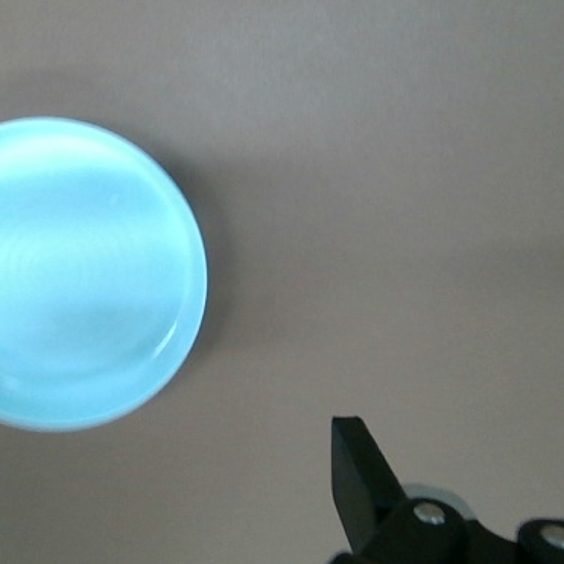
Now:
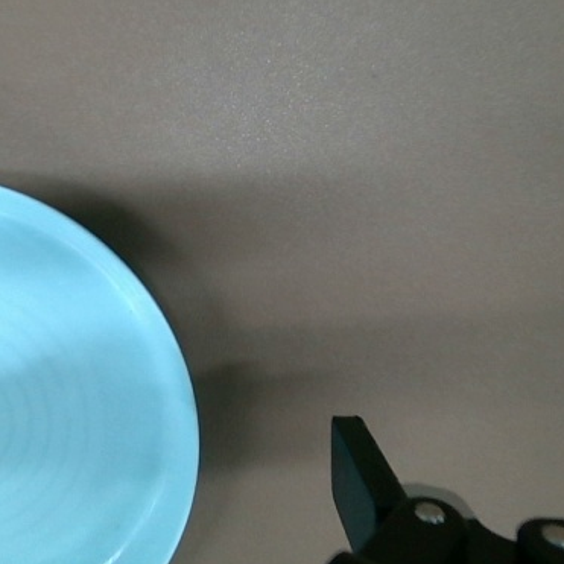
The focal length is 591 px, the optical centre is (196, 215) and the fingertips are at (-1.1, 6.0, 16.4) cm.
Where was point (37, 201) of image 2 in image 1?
[129, 146]
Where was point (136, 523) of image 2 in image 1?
[156, 347]
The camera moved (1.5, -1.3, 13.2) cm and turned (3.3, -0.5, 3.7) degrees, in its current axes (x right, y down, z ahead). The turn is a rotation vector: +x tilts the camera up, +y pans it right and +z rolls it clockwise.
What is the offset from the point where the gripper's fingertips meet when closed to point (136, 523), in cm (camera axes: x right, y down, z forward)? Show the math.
Same point in image 1: (156, 347)
Lens distortion: small
With the camera's turn undone = (156, 347) rotated by (-3.3, 0.5, -3.7) degrees = (170, 385)
Disparity in y = 385 - 523 = -138 px
Pixels from centre = 385 - 215 = 170 px
Depth = (focal length * move down - pixels from centre * move ahead) / disparity = (591 * (-1.3) - 170 * 13.2) / (-138) = (-768.3 - 2244) / (-138) = -3012.3 / (-138) = 21.8 cm
Right of the camera ~ -2.3 cm
Down from the camera ~ 11.5 cm
From the fingertips = (right, down, depth) - fingertips = (-2.3, 11.5, 21.8) - (-1.1, 6.0, 16.4) = (-1.2, 5.5, 5.4) cm
Between the fingers? no
